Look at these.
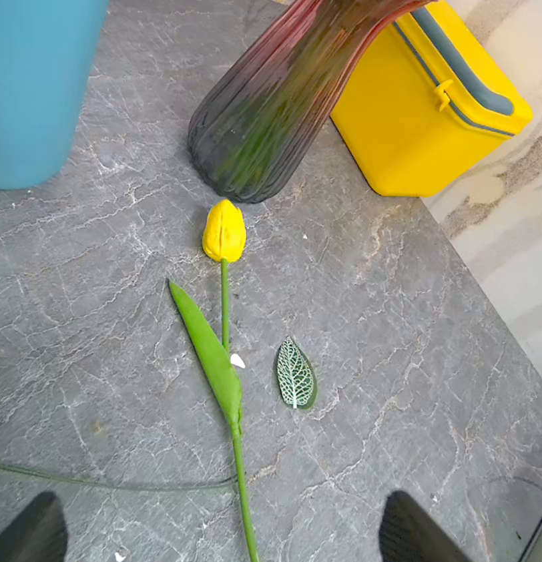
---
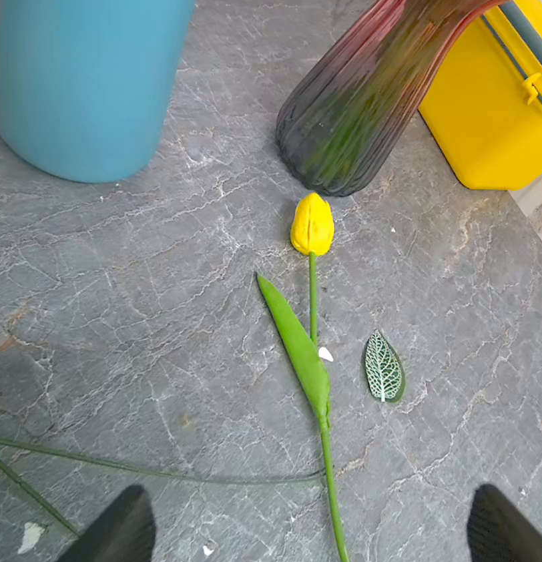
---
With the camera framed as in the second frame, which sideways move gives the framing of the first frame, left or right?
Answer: right
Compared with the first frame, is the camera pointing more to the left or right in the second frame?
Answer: left
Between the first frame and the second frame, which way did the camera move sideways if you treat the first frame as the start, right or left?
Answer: left
